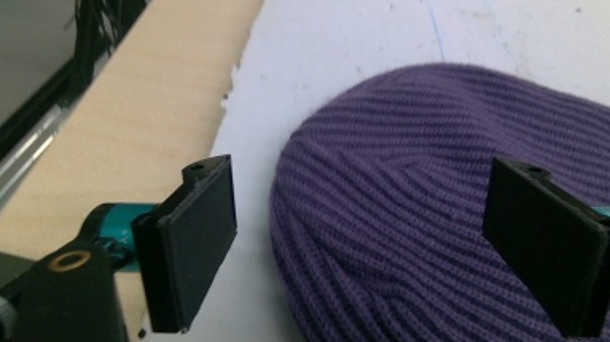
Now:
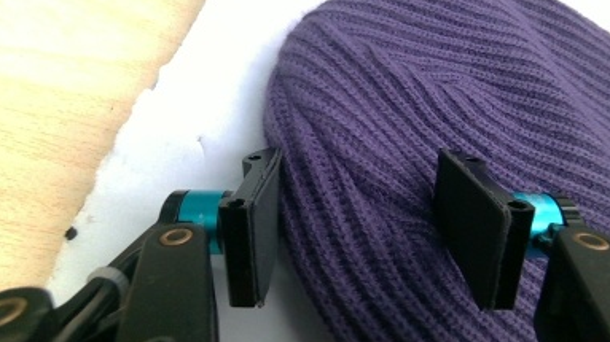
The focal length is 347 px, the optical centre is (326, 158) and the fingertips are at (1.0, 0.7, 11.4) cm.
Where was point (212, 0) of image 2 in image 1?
[226, 129]
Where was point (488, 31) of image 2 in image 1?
[437, 116]
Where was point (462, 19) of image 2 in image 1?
[414, 112]
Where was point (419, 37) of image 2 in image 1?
[382, 134]
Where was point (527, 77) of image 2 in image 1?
[474, 147]
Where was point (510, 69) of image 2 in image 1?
[459, 143]
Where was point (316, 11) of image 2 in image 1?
[299, 131]
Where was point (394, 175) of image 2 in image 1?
[371, 253]
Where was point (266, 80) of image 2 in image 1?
[269, 192]
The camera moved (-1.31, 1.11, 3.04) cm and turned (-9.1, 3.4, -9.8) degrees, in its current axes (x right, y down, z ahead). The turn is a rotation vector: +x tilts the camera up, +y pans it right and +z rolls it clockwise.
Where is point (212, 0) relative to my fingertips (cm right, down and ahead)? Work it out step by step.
Match in image 1: (226, 129)
Lens distortion: small
Without the rotation = (226, 129) rotated by (9.1, -3.4, 9.8) degrees = (211, 52)
Shift in y = 52 - 0 = 52 px
Pixels from centre = 52 - 158 = -106 px
Depth = (focal length * move down - pixels from centre * move ahead) / shift = (347 * 1.11 - (-106) * 3.04) / 52 = (385.17 - (-322.24)) / 52 = 707.41 / 52 = 13.6 cm
Right of the camera = (x - centre x) * depth / focal length = (212 - 326) * 13.6 / 347 = -4.5 cm
Down from the camera = (y - centre y) * depth / focal length = (0 - 158) * 13.6 / 347 = -6.2 cm
From the fingertips = (right, down, depth) - fingertips = (-4.5, -6.2, 13.6) - (1.0, 0.7, 11.4) = (-5.5, -6.9, 2.2) cm
Between the fingers? no
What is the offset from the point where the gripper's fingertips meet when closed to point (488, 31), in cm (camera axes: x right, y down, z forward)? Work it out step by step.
Match in image 1: (437, 116)
Lens distortion: small
Without the rotation = (437, 116) rotated by (9.1, -3.4, 9.8) degrees = (428, 78)
Shift in x = 428 - 488 = -60 px
Pixels from centre = 428 - 326 = 102 px
Depth = (focal length * move right - pixels from centre * move ahead) / shift = (347 * (-1.31) - 102 * 3.04) / (-60) = (-454.57 - 310.08) / (-60) = -764.65 / (-60) = 12.7 cm
Right of the camera = (x - centre x) * depth / focal length = (488 - 326) * 12.7 / 347 = 5.9 cm
Down from the camera = (y - centre y) * depth / focal length = (31 - 158) * 12.7 / 347 = -4.6 cm
From the fingertips = (right, down, depth) - fingertips = (5.9, -4.6, 12.7) - (1.0, 0.7, 11.4) = (4.9, -5.3, 1.3) cm
Between the fingers? no
